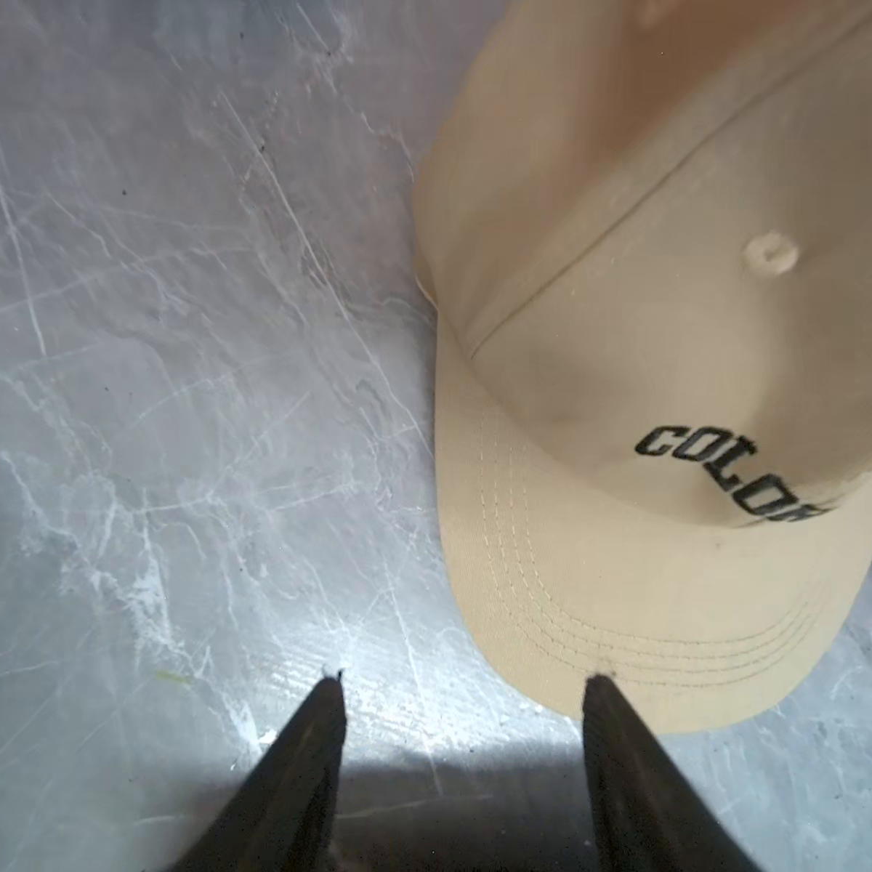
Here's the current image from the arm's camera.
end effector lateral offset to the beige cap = right: 5.2 centimetres
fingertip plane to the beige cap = 2.8 centimetres
